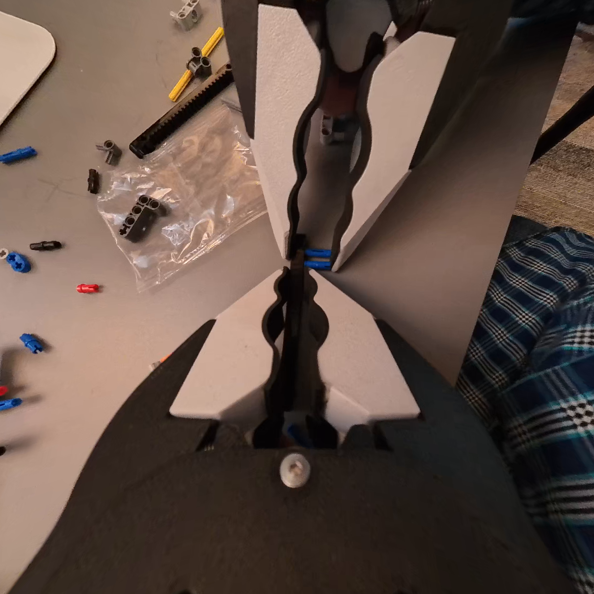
Q1. From the pale rounded board near x=19, y=64, how far is the grey table near x=402, y=305? No need to be exact.
A1. 13 inches

Q2. From point x=315, y=82, how far is point x=407, y=323? No need to be exact.
A2. 5 inches

Q3. From point x=399, y=70, how far is the thin black beam near x=297, y=321? No need to be exact.
A3. 5 inches

Q4. From point x=7, y=137, how far is point x=268, y=281? No need to be exact.
A4. 9 inches

Q5. From point x=31, y=538, how far is point x=175, y=42? No need to be exact.
A5. 13 inches

